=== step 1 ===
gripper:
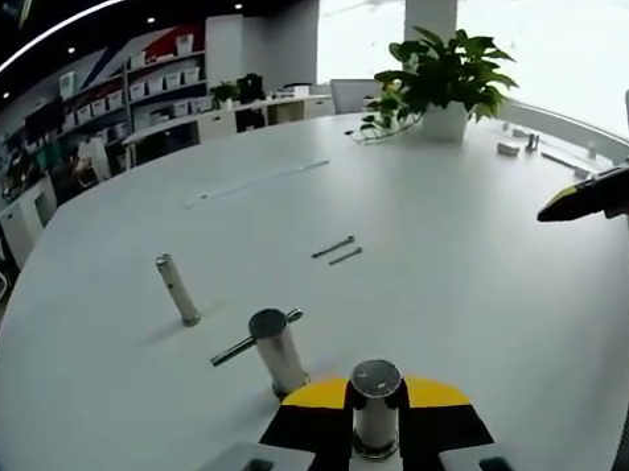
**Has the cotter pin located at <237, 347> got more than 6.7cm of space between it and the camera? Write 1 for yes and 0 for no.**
1

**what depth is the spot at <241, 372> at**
17.3cm

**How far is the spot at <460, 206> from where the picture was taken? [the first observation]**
35.6cm

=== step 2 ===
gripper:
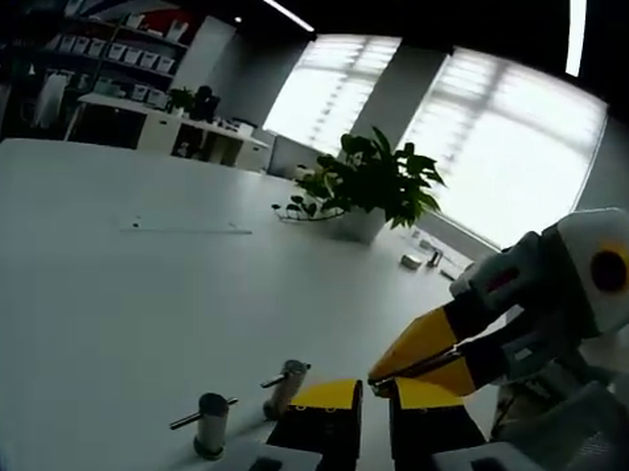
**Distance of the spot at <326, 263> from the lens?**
61.3cm

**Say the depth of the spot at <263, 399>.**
22.9cm

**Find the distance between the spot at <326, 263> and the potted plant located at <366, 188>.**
33.3cm

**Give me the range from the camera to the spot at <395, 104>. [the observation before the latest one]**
67.6cm

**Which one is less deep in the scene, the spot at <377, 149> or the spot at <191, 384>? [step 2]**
The spot at <191, 384>

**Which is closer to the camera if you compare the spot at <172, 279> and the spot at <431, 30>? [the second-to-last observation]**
The spot at <172, 279>

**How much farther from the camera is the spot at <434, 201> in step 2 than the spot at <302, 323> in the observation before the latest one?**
58.9cm

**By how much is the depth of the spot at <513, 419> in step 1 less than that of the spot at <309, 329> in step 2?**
25.5cm

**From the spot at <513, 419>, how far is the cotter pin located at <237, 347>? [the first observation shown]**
16.8cm

